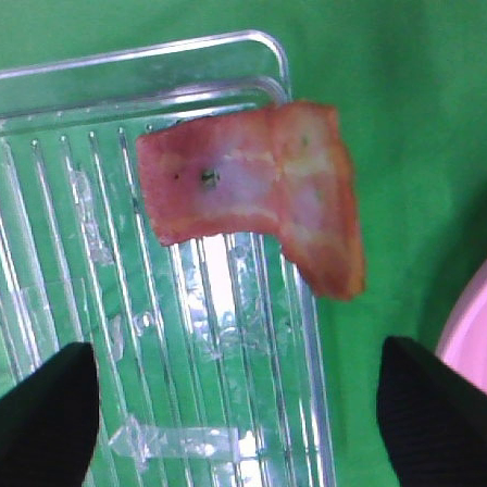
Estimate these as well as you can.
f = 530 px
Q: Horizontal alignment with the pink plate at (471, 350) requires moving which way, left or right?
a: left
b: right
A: b
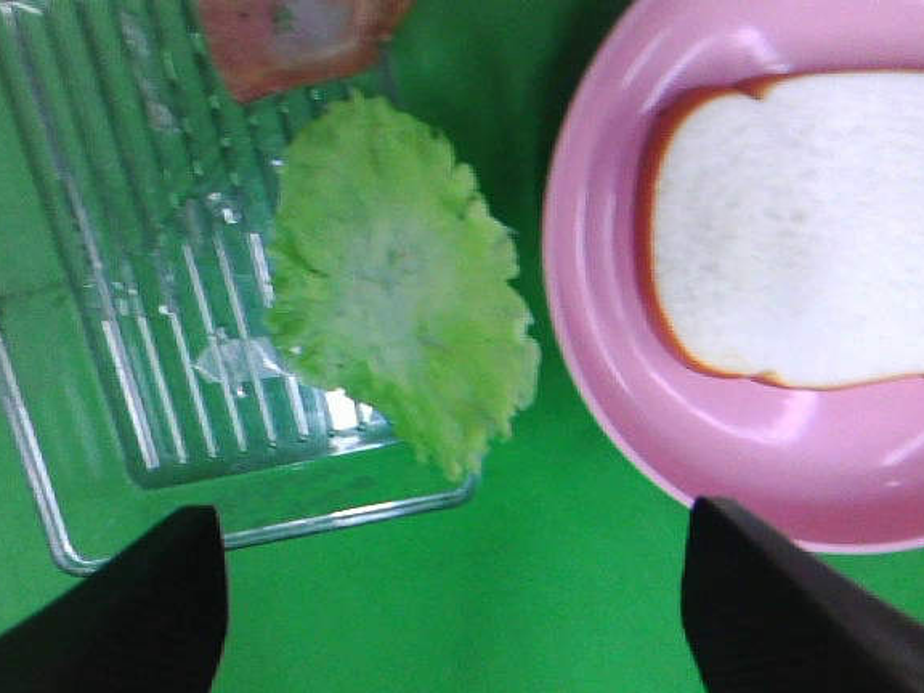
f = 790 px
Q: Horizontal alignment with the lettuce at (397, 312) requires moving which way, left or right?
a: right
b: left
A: b
